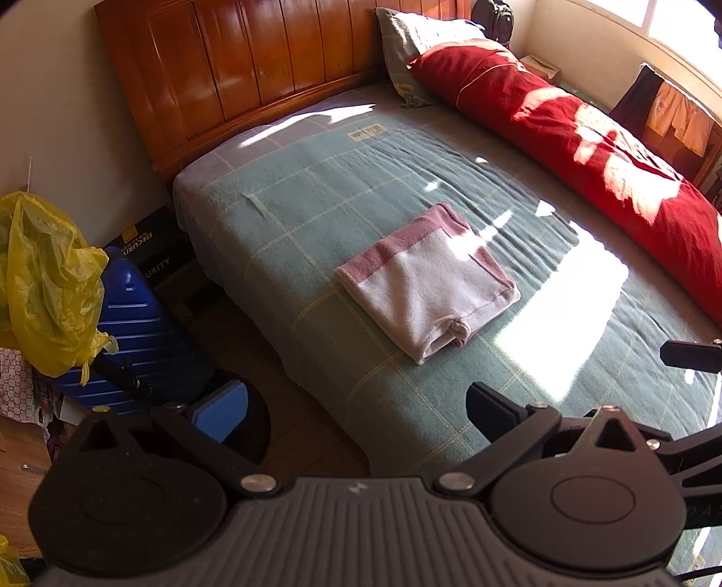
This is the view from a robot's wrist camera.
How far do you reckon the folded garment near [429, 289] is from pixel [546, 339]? 9.5 in
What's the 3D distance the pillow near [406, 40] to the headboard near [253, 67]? 21.6 in
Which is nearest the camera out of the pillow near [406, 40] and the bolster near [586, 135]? the bolster
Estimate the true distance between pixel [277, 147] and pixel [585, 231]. 32.6 in
